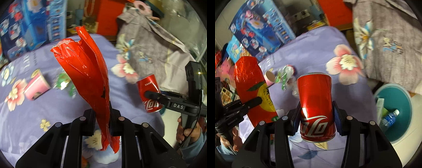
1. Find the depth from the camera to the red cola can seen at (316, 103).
Around 9.2 cm
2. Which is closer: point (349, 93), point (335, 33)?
Point (349, 93)
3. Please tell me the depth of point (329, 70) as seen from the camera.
Around 26.4 cm
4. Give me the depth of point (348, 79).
Around 21.7 cm
